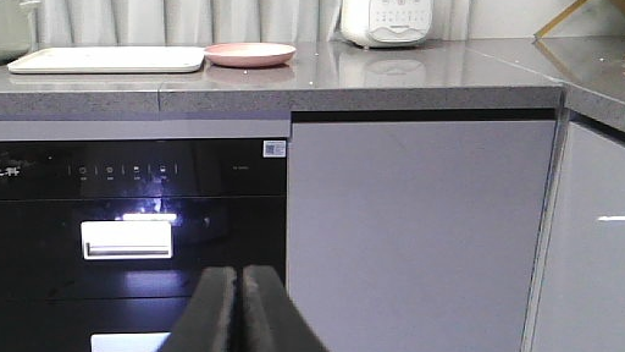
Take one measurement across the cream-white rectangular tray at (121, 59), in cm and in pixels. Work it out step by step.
True size ≈ 38.6 cm
Endpoints: (16, 59), (202, 59)
Size in the image = 202 - 16 = 186 px
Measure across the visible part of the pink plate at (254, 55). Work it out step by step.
True size ≈ 17.8 cm
Endpoints: (205, 55), (292, 55)
Size in the image = 292 - 205 = 87 px
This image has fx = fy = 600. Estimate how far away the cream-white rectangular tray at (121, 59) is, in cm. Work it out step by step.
Depth = focal length × true size / size in the image = 600 × 38.6 / 186 = 124.5 cm
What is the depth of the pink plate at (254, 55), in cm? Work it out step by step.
Depth = focal length × true size / size in the image = 600 × 17.8 / 87 = 122.8 cm
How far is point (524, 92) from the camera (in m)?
1.02
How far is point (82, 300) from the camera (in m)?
1.16
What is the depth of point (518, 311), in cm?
117.9
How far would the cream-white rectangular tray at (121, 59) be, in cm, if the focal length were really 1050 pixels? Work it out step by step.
Depth = focal length × true size / size in the image = 1050 × 38.6 / 186 = 217.9 cm
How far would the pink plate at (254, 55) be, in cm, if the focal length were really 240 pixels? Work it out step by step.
Depth = focal length × true size / size in the image = 240 × 17.8 / 87 = 49.1 cm
